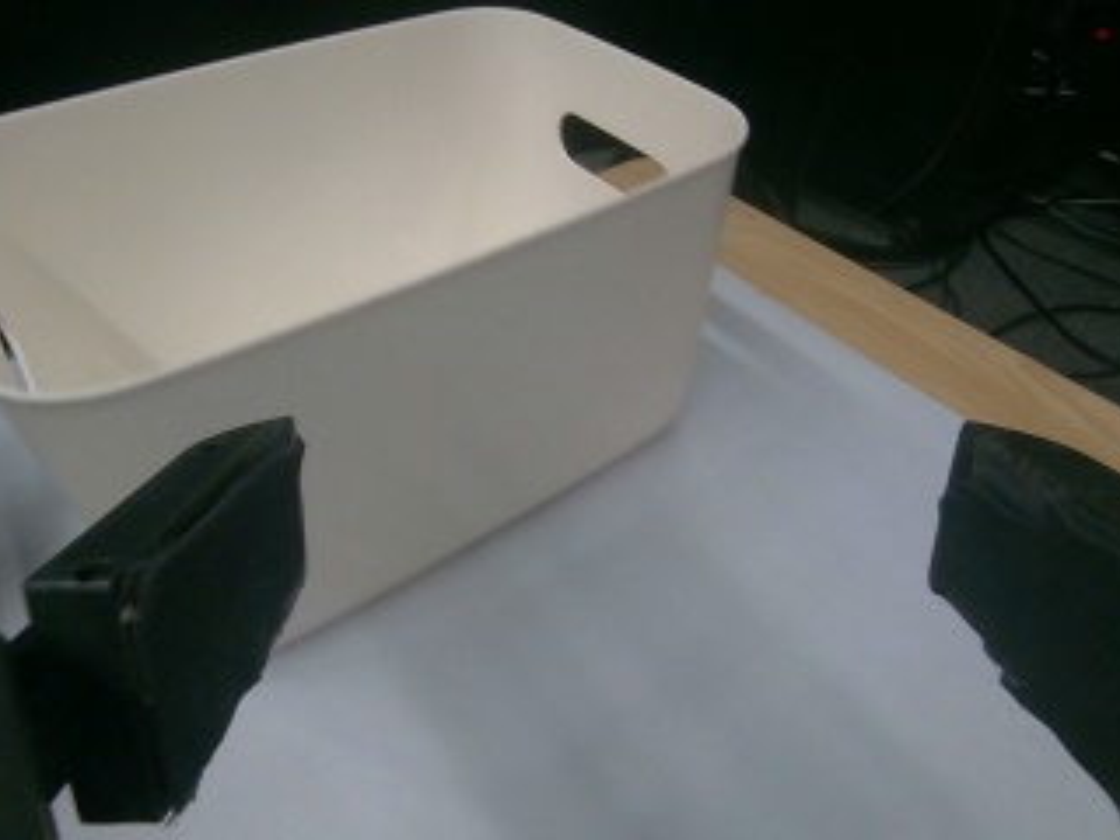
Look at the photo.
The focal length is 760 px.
[request] Quick check: width of the white bin at <299, 232>?
1) 22.2 centimetres 2) 10.4 centimetres
[reply] 1
[request] camera to the white bin at <299, 232> distance pls
1) 37.5 centimetres 2) 20.9 centimetres
[reply] 1
